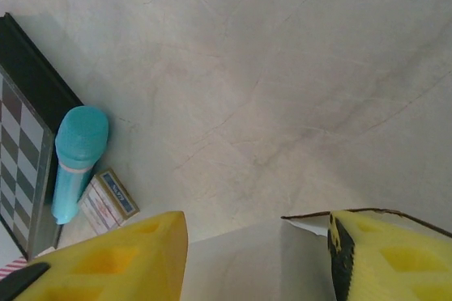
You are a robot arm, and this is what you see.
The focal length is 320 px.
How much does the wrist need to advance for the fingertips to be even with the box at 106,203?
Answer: about 188 millimeters
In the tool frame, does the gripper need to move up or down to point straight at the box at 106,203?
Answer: down
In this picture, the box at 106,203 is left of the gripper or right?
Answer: left
